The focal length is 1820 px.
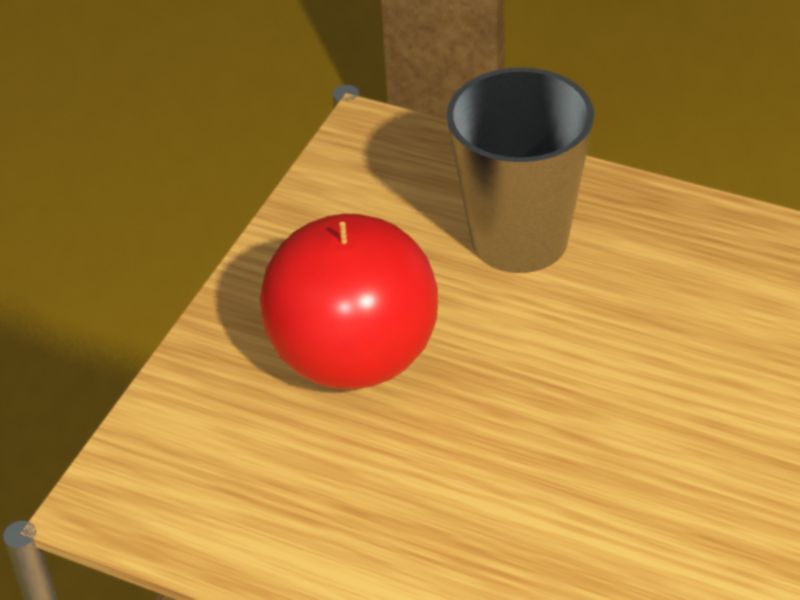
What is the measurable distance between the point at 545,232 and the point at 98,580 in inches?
58.79

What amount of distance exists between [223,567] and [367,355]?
105 mm

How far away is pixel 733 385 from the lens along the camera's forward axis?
2.589 feet

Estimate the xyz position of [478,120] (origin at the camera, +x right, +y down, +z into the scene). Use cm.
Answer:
(3.6, -8.2, 83.3)

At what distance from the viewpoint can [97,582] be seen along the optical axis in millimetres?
2202

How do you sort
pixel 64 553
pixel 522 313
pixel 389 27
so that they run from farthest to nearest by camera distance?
pixel 389 27
pixel 522 313
pixel 64 553

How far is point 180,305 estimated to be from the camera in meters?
2.527

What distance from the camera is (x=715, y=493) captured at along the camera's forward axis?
748 mm

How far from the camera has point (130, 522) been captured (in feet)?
2.463

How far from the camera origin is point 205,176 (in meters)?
2.716

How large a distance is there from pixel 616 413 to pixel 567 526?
0.065 metres

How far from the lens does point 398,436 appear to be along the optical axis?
77.7 centimetres

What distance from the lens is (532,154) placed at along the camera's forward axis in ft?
2.793

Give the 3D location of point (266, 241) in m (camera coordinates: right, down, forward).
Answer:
(-0.064, -0.028, 0.866)

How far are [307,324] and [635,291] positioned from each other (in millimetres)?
167

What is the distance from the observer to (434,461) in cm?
76.6

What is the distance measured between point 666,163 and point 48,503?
2.027 metres

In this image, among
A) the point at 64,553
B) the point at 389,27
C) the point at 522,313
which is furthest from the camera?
the point at 389,27

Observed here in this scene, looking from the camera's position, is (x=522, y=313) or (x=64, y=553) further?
(x=522, y=313)

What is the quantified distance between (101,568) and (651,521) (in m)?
0.225

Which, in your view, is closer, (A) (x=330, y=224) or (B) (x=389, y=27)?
(A) (x=330, y=224)

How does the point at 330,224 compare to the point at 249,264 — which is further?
the point at 249,264

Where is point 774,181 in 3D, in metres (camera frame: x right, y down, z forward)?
(0.547, -0.173, 2.653)
